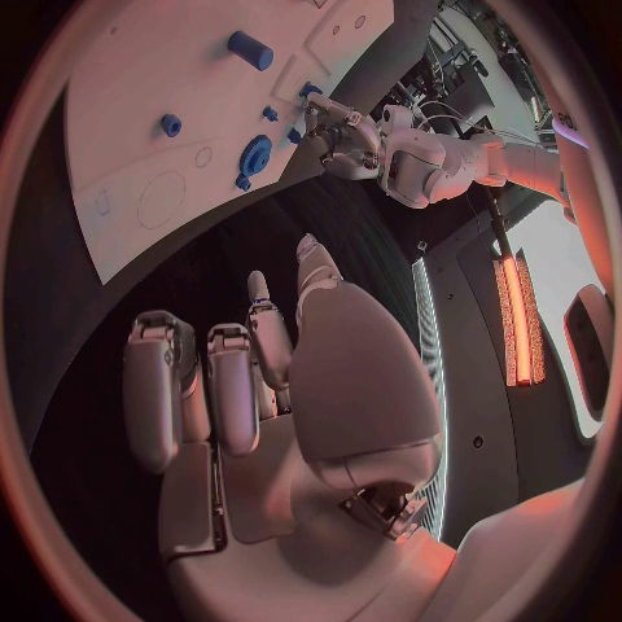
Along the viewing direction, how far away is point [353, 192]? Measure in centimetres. About 203.2 centimetres.
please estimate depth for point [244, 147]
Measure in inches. About 7.9 inches.
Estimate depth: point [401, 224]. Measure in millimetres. About 2385 millimetres.
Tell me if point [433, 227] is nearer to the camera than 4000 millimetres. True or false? True.
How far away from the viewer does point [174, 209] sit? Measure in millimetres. About 167 millimetres.
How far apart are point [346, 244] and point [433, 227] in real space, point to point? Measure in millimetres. About 2195 millimetres.
